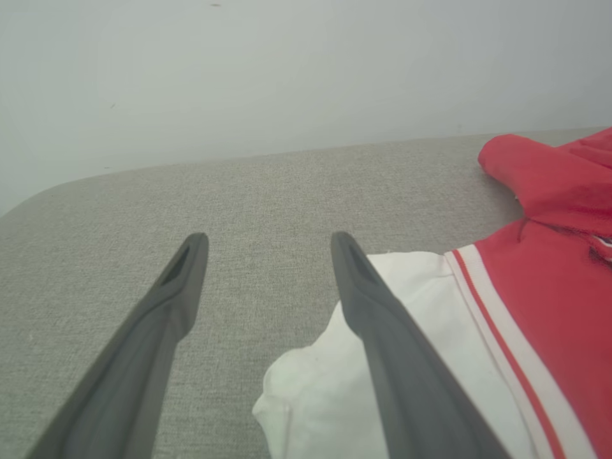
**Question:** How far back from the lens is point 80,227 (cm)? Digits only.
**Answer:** 27.8

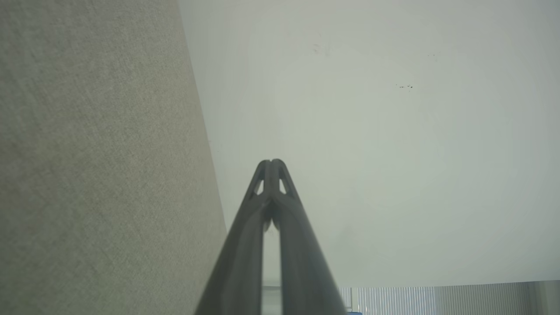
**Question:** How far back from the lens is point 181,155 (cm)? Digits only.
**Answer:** 28.0

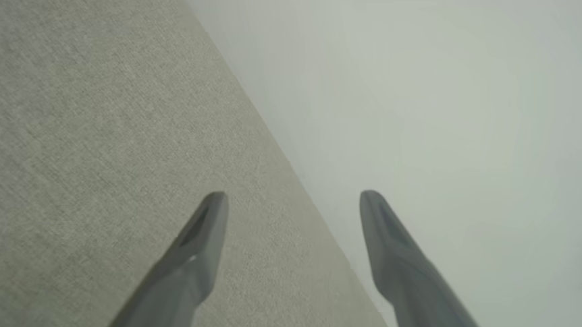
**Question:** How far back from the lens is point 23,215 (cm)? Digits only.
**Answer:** 15.1

